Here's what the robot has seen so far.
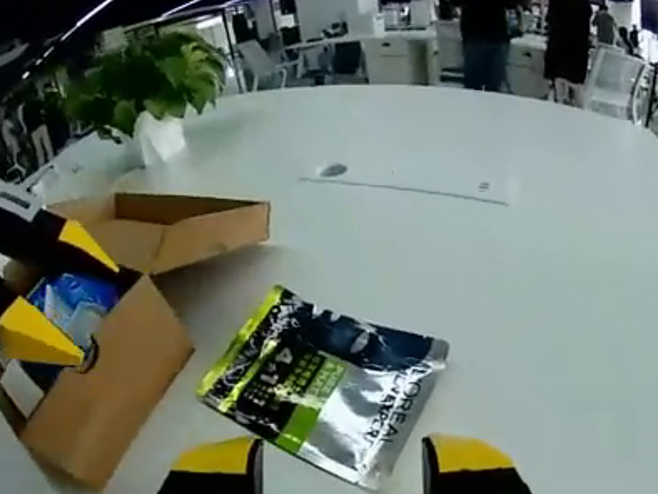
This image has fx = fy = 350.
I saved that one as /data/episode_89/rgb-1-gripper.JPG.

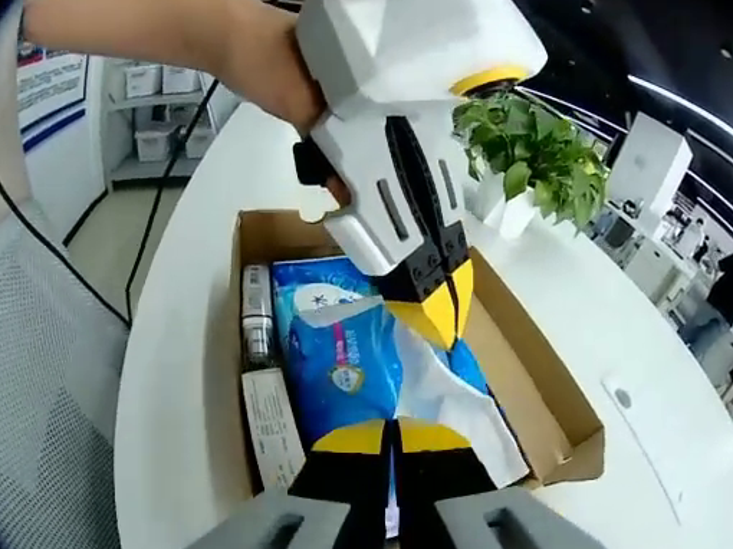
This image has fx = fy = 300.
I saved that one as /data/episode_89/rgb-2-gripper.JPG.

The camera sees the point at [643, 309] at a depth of 56.7 cm.
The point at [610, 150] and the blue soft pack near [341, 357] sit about 612.5 cm from each other.
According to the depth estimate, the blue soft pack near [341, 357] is 14.5 cm from the camera.
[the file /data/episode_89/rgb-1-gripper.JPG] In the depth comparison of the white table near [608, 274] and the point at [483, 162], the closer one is the white table near [608, 274].
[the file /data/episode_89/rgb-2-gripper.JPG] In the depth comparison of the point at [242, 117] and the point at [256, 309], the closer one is the point at [256, 309].
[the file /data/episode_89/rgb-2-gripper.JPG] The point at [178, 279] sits 30.1 cm from the camera.
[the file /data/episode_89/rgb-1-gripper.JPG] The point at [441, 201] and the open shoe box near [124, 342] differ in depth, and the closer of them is the open shoe box near [124, 342].
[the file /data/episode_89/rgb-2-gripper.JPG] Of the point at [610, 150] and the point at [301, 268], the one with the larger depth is the point at [610, 150].
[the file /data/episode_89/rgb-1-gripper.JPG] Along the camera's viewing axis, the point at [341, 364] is 24.7 cm out.
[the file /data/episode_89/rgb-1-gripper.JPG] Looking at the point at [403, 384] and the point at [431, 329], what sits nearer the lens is the point at [403, 384].
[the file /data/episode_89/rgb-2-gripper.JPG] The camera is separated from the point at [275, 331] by 25.7 cm.
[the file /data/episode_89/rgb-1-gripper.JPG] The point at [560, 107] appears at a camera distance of 72.4 cm.
